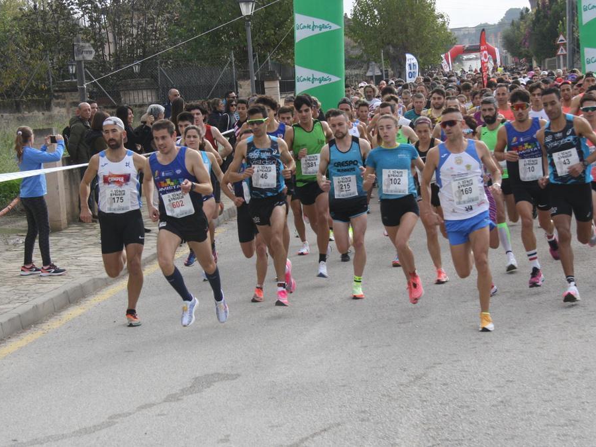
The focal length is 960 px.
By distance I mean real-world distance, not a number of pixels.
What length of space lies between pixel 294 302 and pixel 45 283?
115 inches

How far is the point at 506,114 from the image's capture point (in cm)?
1301

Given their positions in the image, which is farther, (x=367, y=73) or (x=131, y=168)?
(x=367, y=73)

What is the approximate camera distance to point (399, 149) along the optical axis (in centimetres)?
905

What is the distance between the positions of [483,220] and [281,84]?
3010 centimetres

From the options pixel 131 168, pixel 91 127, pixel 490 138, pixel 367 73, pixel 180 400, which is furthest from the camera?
pixel 367 73

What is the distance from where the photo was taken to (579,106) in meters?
11.3

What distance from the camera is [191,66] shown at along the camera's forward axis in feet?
120

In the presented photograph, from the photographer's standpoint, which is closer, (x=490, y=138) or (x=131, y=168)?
(x=131, y=168)

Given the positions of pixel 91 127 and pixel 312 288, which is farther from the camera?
pixel 91 127

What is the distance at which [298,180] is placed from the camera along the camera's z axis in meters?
11.1

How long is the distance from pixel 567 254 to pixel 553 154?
1023 millimetres

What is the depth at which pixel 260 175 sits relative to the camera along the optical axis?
949 cm

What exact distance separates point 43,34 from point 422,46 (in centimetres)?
4383

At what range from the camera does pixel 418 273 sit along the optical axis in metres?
10.4

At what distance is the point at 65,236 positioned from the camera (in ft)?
46.2

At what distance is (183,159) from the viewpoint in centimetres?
845

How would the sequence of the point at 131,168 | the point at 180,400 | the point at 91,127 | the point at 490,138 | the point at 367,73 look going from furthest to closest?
the point at 367,73 → the point at 91,127 → the point at 490,138 → the point at 131,168 → the point at 180,400

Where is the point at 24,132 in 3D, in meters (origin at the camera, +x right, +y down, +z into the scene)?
(-3.17, -1.06, 11.22)

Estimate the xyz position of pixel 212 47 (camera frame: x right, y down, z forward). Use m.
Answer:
(-3.45, -7.15, 39.14)

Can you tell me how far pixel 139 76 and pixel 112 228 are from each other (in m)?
24.9

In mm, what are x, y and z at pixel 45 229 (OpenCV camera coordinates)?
(-2863, 68, 10991)

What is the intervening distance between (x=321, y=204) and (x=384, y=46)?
2554 inches
